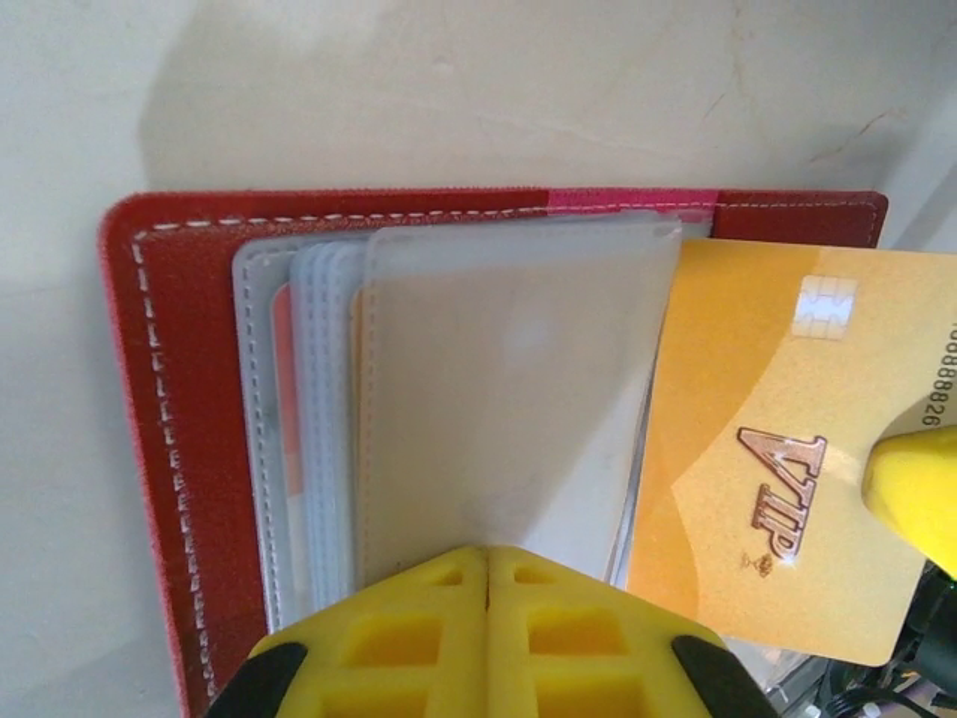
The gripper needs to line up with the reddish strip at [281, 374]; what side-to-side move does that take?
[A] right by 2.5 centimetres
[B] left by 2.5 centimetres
B
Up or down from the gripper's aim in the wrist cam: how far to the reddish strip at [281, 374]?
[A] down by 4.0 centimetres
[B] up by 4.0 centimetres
B
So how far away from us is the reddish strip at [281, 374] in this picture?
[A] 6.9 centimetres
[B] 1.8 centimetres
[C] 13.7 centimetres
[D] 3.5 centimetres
A
